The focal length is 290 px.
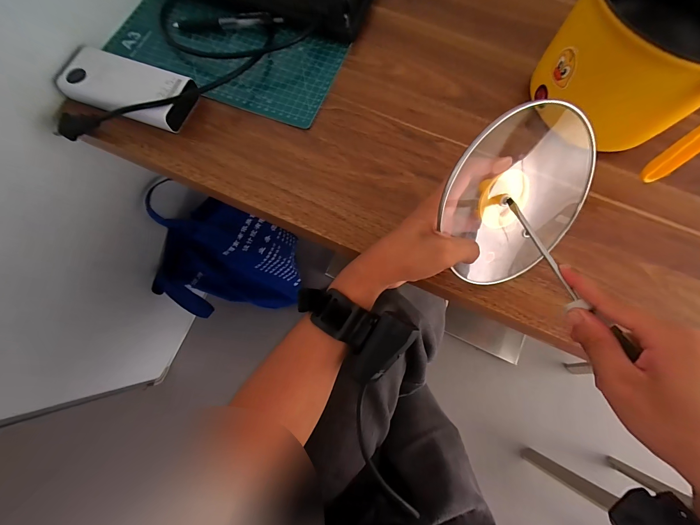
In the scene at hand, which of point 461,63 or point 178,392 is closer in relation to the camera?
point 461,63

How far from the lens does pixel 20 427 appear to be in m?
0.556

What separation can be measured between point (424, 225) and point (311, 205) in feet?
0.452

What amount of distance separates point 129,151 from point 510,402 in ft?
3.733

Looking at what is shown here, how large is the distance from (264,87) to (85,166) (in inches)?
14.84

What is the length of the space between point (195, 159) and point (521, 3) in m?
0.491

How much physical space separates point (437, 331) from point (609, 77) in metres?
0.353

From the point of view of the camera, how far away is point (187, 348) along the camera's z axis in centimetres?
104.3

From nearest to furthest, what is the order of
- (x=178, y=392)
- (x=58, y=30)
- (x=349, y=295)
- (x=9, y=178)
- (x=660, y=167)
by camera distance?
(x=349, y=295) → (x=660, y=167) → (x=9, y=178) → (x=58, y=30) → (x=178, y=392)

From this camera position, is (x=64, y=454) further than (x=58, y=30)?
Yes

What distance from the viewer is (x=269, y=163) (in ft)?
1.146

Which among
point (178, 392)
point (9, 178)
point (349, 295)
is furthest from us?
point (178, 392)

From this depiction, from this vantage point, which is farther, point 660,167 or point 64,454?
point 64,454

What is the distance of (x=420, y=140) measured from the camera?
1.169 ft

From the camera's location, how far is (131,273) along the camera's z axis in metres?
0.760

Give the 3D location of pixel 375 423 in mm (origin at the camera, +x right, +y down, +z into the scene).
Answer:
(32, 199, 364)

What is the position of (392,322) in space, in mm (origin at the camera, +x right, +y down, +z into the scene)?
(37, 52, 256)

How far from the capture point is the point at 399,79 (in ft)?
1.252

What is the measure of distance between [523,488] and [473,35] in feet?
3.805

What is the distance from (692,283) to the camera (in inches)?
12.12

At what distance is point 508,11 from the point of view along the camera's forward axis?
0.412 meters

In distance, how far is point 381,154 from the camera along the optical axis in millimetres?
354

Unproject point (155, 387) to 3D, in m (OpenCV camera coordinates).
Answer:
(-0.630, 0.405, 0.957)
